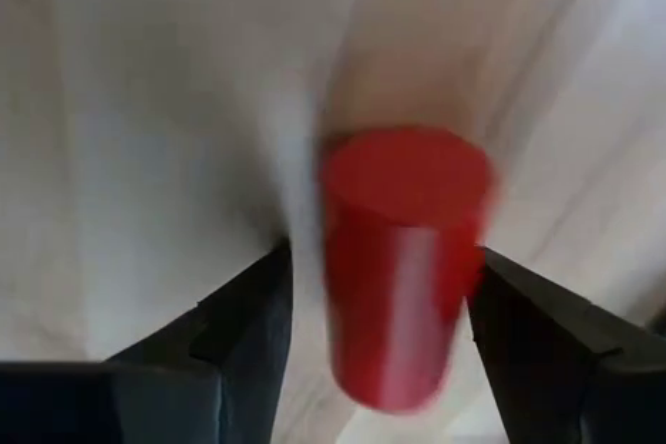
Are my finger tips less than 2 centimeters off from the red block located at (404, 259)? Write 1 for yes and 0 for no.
0
